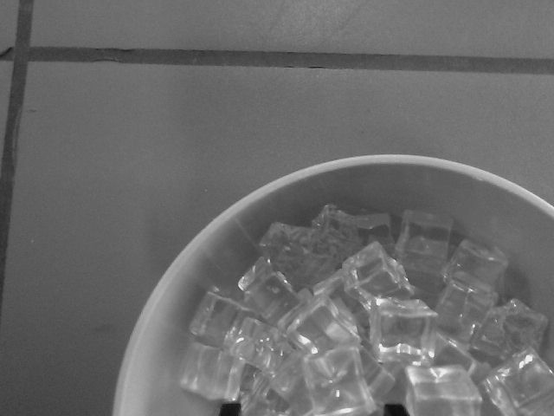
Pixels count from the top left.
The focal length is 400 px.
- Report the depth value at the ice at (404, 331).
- Around 0.175 m
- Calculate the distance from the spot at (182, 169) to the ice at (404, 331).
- Around 0.159 m
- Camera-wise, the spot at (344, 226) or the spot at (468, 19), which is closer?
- The spot at (344, 226)
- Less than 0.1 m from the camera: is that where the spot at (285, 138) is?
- No
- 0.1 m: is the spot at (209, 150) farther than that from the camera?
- Yes
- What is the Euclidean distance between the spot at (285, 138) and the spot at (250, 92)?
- Around 0.038 m
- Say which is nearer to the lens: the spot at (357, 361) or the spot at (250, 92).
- The spot at (357, 361)
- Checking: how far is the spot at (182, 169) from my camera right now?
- Around 0.253 m
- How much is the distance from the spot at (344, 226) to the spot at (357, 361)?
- Around 0.065 m
